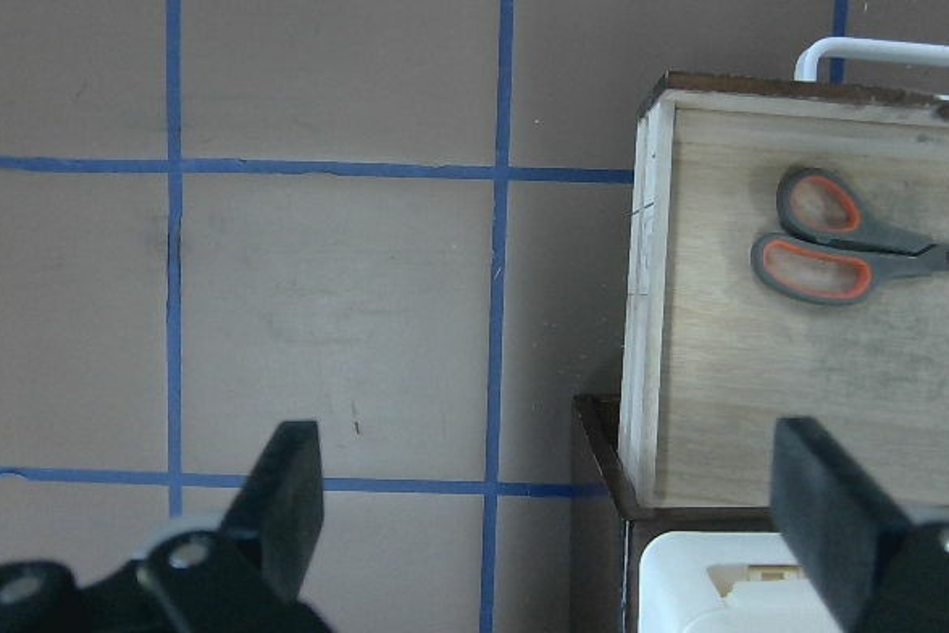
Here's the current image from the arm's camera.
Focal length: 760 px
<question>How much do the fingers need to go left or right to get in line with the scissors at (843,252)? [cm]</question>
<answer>right: 18.3 centimeters</answer>
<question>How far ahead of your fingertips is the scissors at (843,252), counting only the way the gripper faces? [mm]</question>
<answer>around 277 millimeters</answer>
